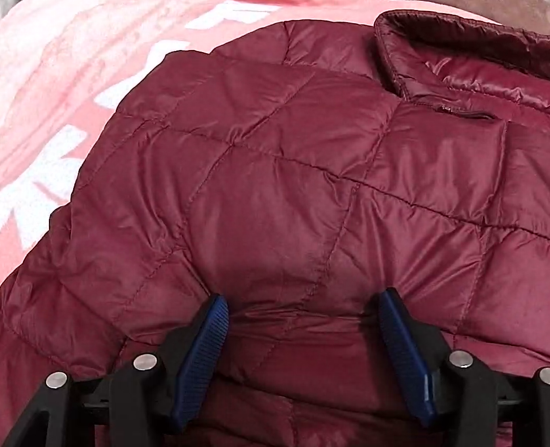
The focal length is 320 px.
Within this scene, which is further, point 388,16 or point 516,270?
point 388,16

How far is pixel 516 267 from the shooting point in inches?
3.89

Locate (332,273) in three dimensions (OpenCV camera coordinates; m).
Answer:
(0.021, 0.018, 0.118)

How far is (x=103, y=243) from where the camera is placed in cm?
13.1

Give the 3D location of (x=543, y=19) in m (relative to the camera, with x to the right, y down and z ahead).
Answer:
(0.323, -0.249, 0.232)

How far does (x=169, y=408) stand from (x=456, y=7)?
17.55 inches

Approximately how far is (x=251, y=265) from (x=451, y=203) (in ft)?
0.278

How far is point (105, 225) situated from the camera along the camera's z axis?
0.136 m

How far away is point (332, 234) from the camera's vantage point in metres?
0.122

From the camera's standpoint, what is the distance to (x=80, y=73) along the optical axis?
0.264m

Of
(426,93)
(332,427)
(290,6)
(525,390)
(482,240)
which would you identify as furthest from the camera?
(290,6)

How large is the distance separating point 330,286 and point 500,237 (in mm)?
72

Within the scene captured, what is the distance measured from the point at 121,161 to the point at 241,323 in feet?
0.338

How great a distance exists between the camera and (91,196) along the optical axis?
0.472 feet

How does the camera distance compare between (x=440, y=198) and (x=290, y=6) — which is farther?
(x=290, y=6)

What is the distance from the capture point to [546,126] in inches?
6.57

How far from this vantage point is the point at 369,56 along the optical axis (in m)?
0.207

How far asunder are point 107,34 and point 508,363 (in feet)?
1.394

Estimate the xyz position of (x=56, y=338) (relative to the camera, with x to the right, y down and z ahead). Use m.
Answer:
(-0.090, 0.047, 0.105)

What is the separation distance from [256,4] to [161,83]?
0.237 metres

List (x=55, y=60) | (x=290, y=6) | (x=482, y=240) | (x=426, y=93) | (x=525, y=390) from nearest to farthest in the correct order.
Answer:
(x=525, y=390)
(x=482, y=240)
(x=426, y=93)
(x=55, y=60)
(x=290, y=6)

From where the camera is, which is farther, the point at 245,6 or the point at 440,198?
the point at 245,6

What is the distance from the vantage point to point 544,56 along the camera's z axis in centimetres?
17.0
